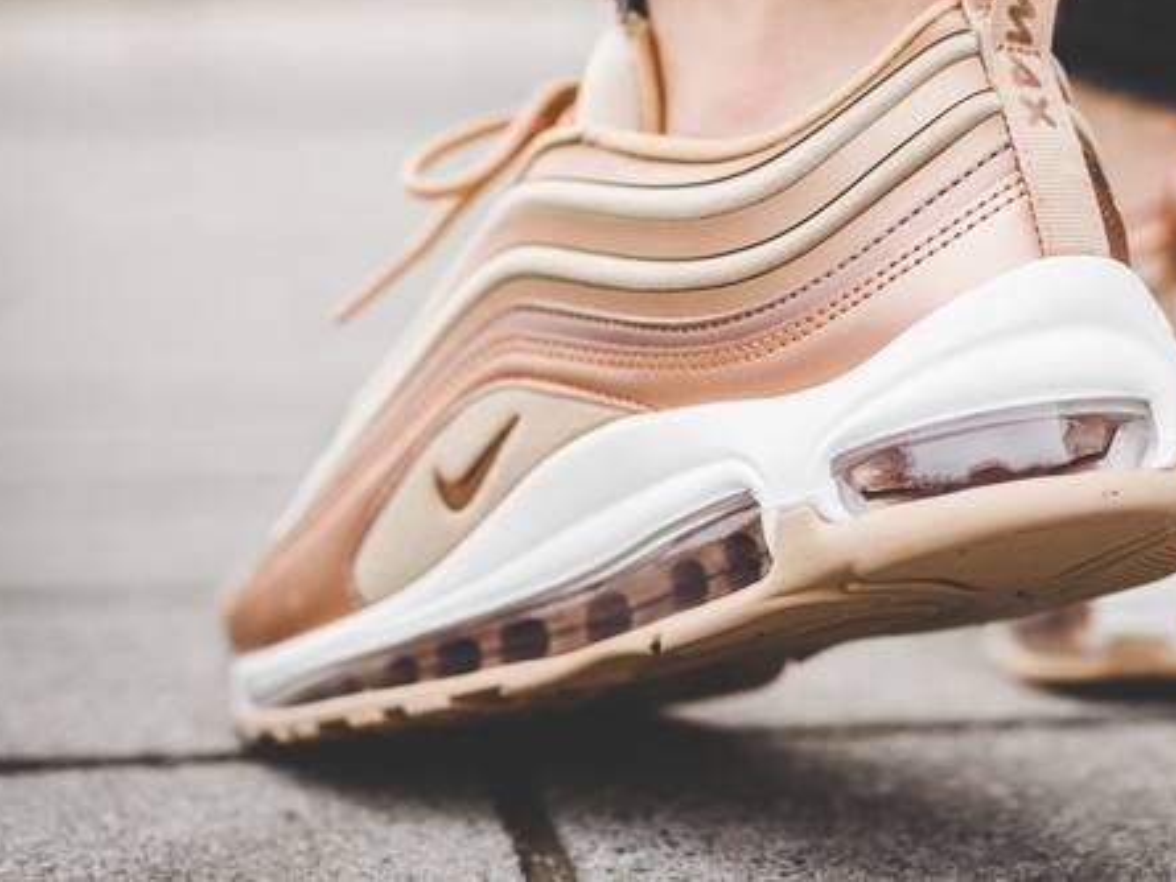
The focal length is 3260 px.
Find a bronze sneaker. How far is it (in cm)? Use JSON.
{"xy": [741, 392], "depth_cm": 79.8}
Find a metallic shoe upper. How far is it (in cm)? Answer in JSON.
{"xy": [688, 268], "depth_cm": 81.3}
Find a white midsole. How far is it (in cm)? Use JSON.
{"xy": [780, 447], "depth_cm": 77.6}
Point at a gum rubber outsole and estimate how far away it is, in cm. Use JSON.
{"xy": [828, 598], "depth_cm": 75.7}
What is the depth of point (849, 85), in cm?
80.0
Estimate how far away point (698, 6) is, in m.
0.837
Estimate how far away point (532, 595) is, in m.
0.822
